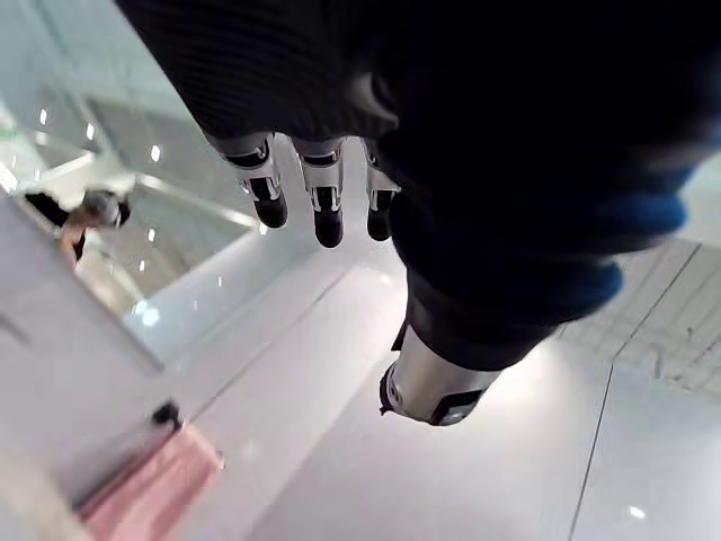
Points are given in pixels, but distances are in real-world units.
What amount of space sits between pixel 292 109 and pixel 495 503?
52.01 inches

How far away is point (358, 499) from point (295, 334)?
653 mm

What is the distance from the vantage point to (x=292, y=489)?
1.107m

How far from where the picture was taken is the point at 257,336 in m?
1.432

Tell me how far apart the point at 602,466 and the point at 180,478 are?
1.313m

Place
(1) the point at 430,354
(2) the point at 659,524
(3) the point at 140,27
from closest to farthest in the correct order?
(3) the point at 140,27 < (1) the point at 430,354 < (2) the point at 659,524

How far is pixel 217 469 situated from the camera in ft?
3.669

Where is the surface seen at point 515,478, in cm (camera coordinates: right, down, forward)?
(47.9, 64.0, 111.6)

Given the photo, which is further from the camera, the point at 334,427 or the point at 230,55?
the point at 334,427

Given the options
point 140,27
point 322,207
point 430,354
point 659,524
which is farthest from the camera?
point 659,524

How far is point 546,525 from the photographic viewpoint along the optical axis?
1.037m

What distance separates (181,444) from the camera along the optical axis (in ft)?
3.173

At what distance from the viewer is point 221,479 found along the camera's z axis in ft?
3.578

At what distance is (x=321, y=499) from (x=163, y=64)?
1264 mm

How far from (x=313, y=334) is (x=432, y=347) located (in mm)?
1389

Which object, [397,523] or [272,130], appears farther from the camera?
[397,523]

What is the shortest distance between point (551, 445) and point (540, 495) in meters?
0.163

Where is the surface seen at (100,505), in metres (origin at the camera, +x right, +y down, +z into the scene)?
(-0.634, 0.519, 0.786)

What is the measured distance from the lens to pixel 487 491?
110.2 centimetres

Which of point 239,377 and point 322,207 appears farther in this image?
point 239,377

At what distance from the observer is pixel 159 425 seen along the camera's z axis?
0.939 meters

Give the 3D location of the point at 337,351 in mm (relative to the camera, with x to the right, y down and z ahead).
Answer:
(-133, 274, 1373)

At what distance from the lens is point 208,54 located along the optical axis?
5.1 cm
